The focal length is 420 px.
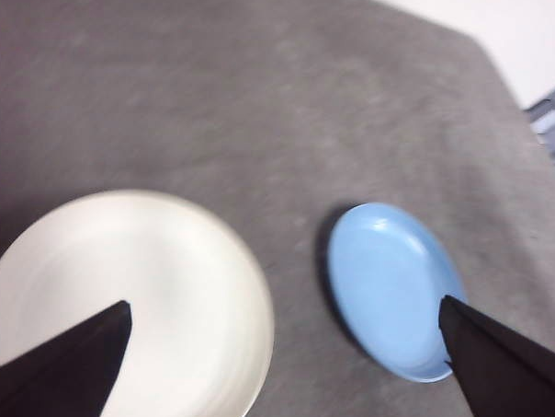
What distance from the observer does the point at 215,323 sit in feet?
1.160

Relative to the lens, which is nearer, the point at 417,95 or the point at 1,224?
the point at 1,224

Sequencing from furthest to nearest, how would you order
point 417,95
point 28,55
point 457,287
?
point 417,95, point 457,287, point 28,55

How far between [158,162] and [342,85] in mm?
342

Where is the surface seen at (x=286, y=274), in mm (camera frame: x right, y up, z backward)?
(9, -66, -414)

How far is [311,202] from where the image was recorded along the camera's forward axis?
480mm

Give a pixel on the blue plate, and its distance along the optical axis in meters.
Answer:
[390, 287], 0.473 meters

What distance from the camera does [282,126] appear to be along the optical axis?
20.26 inches

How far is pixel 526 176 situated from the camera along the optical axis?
83.2cm

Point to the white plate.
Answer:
(134,301)

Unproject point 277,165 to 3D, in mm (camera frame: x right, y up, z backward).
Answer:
(1, 50, -480)

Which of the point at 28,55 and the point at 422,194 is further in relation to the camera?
the point at 422,194

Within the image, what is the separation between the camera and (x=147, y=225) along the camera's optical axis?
359mm

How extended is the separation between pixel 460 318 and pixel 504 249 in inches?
25.06

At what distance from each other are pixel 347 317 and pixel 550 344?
0.399 metres

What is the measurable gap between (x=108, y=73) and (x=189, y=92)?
3.25 inches

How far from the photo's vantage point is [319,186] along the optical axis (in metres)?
0.500

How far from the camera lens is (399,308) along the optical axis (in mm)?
465

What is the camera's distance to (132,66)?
43.5 cm
